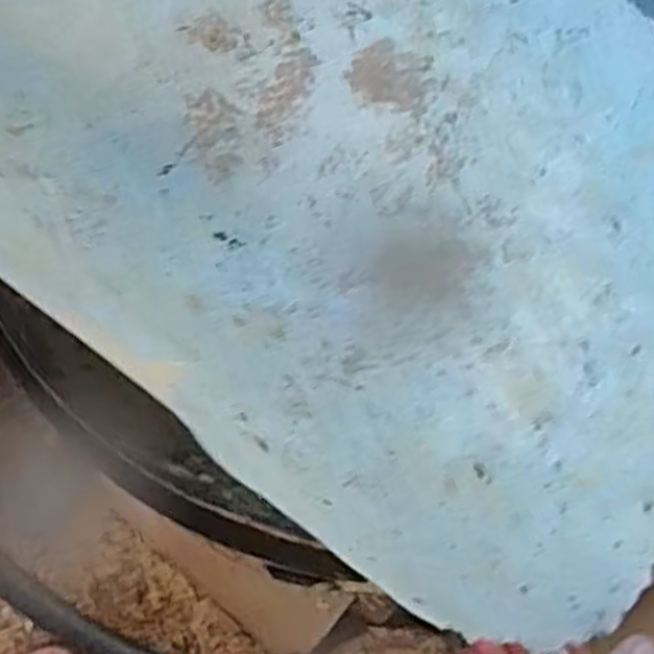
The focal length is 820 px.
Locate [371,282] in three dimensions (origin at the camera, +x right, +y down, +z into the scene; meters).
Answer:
(0.028, -0.030, 0.527)

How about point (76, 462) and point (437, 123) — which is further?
point (76, 462)

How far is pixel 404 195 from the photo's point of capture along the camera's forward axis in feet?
1.812

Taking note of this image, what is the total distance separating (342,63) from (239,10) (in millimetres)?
92

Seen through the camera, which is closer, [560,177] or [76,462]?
[560,177]

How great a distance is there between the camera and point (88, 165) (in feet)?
1.754

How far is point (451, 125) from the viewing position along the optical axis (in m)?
0.577

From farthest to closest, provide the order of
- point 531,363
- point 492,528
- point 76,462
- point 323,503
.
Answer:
1. point 76,462
2. point 531,363
3. point 492,528
4. point 323,503

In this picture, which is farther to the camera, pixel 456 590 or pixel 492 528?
pixel 492 528

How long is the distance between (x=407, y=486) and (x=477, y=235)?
0.186 meters

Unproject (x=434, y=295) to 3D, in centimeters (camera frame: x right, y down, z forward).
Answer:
(6.7, -2.1, 52.6)

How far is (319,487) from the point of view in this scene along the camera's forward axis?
0.394 metres

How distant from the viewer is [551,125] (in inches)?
23.09

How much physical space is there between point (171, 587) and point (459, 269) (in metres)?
0.906

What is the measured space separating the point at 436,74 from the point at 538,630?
0.378 m

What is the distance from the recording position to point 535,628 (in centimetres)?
40.8

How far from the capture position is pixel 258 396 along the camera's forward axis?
429 mm

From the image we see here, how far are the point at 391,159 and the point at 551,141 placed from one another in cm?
11.3

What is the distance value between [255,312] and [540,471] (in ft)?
0.621

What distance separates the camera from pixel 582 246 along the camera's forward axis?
54.8 centimetres

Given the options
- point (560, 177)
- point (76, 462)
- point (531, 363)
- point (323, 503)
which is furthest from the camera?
point (76, 462)

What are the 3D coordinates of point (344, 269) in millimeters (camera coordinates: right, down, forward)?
(11, -38, 530)

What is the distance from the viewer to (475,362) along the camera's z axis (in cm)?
51.1
